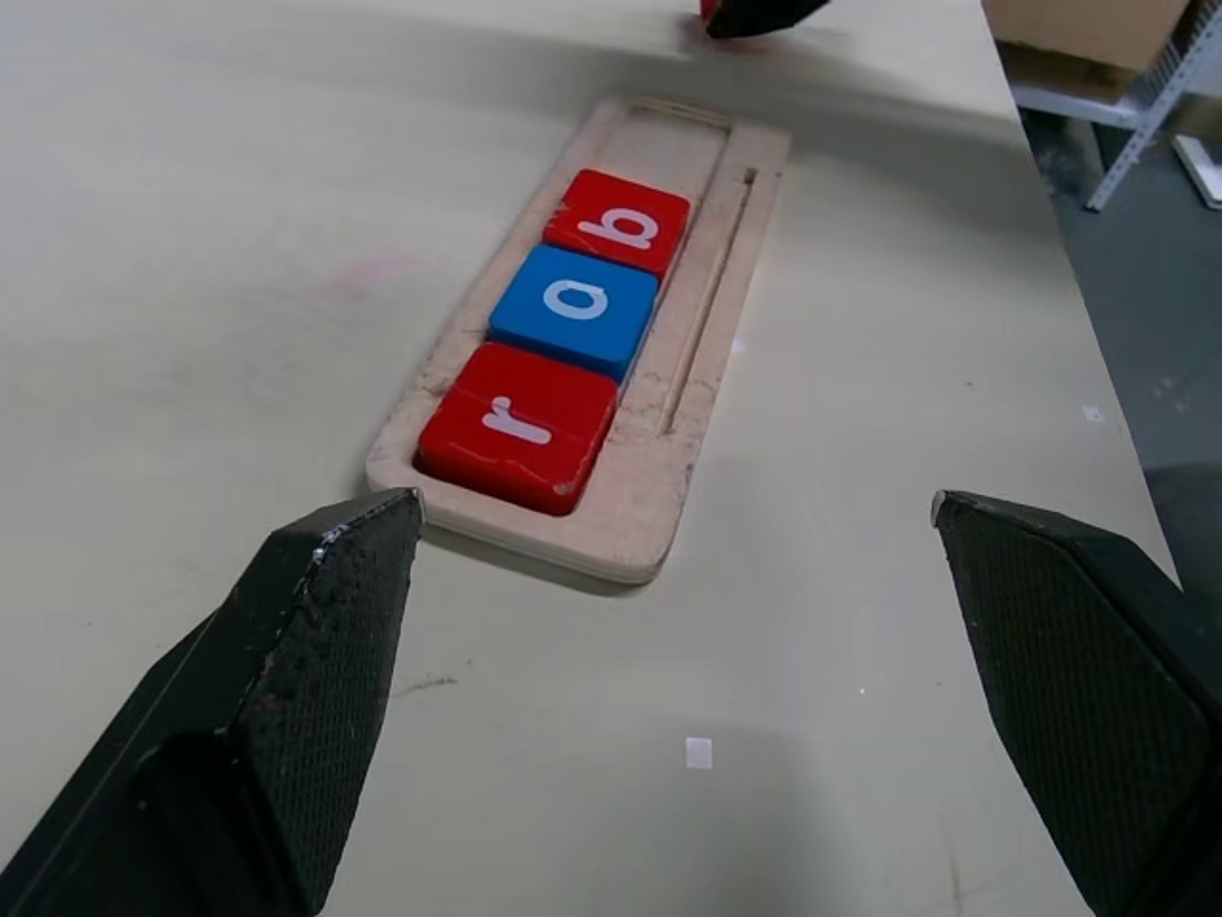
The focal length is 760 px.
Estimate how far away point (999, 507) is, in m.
0.090
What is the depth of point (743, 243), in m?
0.208
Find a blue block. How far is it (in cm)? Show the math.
Position in the image: (579, 310)
Opposite edges: (510, 286), (644, 331)
Apparent span = sqrt((644 - 510)^2 + (331 - 286)^2) = 141 px
Actual span ≈ 3.3 cm
Distance = focal length * actual span / apparent span = 760 * 3.3 / 141 = 17.8 cm
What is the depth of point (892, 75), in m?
0.294
